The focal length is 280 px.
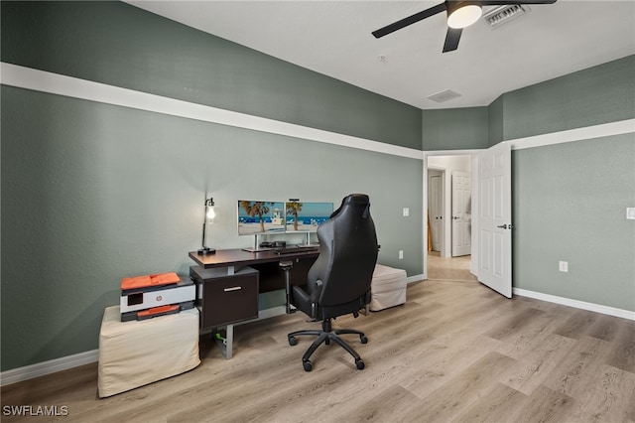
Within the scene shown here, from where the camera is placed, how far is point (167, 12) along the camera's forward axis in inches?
93.7

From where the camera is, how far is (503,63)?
10.5 feet

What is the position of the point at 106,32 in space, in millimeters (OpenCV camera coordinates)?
(-1669, -1418, 2188)

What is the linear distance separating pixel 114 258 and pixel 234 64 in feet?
6.94

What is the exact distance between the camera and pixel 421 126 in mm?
4629

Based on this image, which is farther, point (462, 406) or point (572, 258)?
point (572, 258)

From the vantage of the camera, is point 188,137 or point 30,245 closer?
point 30,245

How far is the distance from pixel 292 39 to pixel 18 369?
3419 millimetres

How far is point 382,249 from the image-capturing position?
403cm

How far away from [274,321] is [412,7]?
3186mm

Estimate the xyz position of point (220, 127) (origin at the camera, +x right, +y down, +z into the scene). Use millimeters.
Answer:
(-944, -818, 2695)

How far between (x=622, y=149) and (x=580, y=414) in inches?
118

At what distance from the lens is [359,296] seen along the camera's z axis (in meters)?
2.11

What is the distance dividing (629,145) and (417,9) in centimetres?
281

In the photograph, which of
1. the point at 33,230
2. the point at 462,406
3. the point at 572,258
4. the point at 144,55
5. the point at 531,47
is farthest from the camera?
the point at 572,258

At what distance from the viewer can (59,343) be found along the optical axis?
2006 mm

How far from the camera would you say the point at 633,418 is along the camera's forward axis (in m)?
1.55

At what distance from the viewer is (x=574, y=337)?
2.54 meters

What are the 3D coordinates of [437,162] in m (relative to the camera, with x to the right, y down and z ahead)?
(2.77, -1.14, 6.40)

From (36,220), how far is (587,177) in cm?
537

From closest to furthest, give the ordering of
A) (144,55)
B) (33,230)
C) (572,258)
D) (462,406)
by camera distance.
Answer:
(462,406) → (33,230) → (144,55) → (572,258)

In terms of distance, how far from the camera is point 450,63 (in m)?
3.20

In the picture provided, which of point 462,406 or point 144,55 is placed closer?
point 462,406
